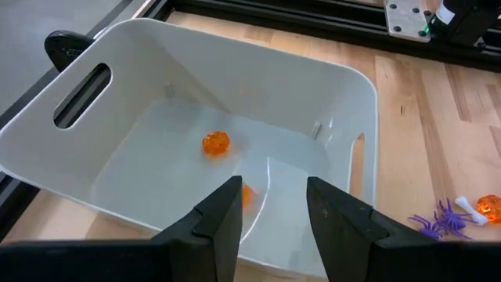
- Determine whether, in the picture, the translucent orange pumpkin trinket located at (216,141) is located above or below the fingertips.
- In the picture, the translucent orange pumpkin trinket located at (216,141) is above the fingertips.
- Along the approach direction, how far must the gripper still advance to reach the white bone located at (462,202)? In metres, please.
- 0.085 m along the approach axis.
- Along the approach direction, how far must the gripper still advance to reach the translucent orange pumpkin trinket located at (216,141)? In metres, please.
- 0.109 m along the approach axis.
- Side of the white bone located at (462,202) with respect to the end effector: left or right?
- Easy: right.
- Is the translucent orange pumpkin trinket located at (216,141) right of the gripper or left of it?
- Left, as far as I can tell.
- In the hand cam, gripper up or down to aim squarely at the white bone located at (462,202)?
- Direction: down.
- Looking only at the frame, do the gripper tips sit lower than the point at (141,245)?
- No.
